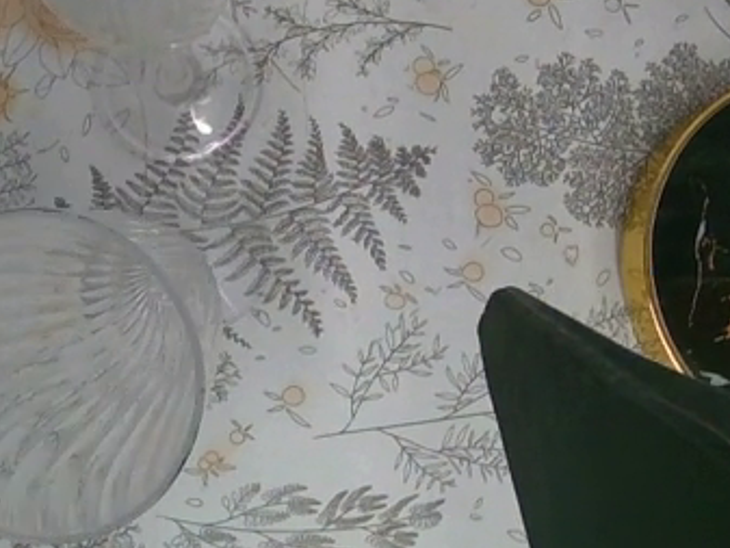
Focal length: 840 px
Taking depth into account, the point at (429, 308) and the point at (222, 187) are 9.7cm apart.
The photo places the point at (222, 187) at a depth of 33.9cm.
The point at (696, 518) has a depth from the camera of 8.9cm.
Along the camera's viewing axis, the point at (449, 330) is 35.2cm out.
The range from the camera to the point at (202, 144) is 33.7cm.
